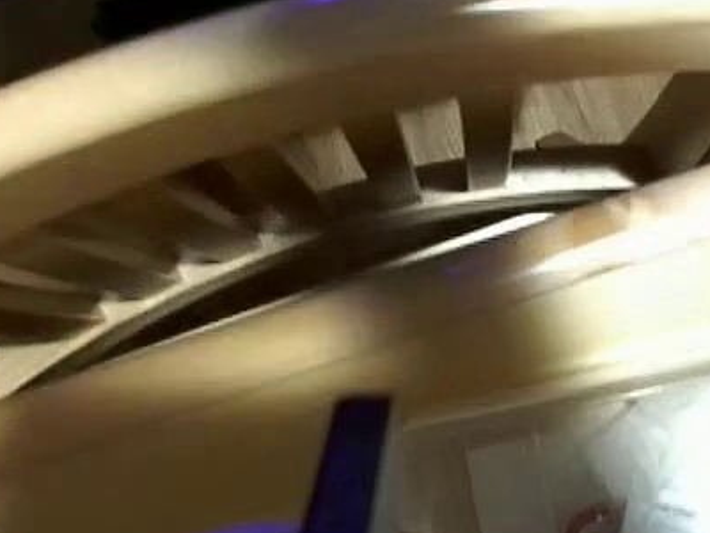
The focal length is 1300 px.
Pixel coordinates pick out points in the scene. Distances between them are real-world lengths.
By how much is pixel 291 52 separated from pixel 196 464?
0.186 meters

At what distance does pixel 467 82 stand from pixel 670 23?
6.7 centimetres

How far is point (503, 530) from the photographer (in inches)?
19.32

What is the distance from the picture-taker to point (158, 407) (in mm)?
499

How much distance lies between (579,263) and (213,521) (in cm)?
17.0

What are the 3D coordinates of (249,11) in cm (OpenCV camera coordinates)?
(-3.0, -7.3, 38.3)

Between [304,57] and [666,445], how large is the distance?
0.207 metres

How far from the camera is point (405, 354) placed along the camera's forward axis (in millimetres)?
495

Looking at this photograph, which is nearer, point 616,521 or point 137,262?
point 616,521

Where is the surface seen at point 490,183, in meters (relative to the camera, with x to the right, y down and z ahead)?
(0.060, -0.036, 0.565)

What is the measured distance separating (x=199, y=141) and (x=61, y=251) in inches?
4.51

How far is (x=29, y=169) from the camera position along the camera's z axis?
39.0 cm

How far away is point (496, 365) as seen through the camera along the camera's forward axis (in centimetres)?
49.4

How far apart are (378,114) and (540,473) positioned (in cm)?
15.3

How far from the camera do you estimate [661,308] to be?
19.33 inches

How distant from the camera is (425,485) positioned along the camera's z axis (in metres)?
0.492

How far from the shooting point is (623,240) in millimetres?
491

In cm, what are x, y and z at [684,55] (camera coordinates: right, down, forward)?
(10.6, -6.8, 41.1)

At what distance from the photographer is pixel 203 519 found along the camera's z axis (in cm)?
50.1
